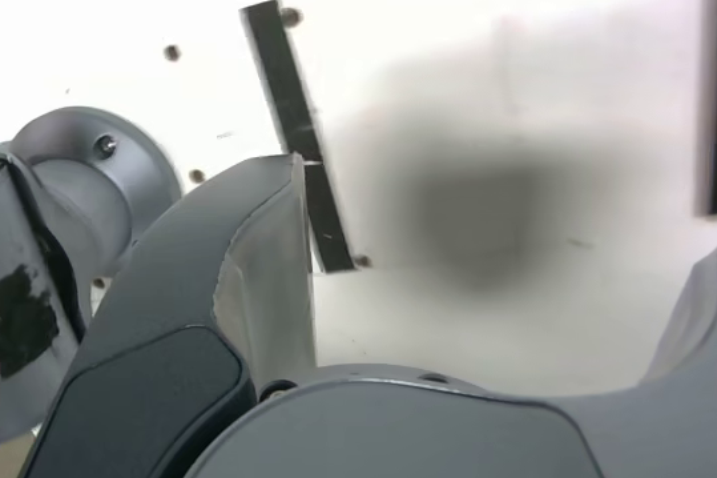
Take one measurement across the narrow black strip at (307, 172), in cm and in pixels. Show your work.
True size ≈ 14.8 cm
Endpoints: (259, 4), (336, 270)
Size in the image = √((336 - 259)² + (270 - 4)²) = 277 px
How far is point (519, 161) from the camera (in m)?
0.251
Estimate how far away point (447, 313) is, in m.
0.299
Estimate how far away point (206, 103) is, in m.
0.268
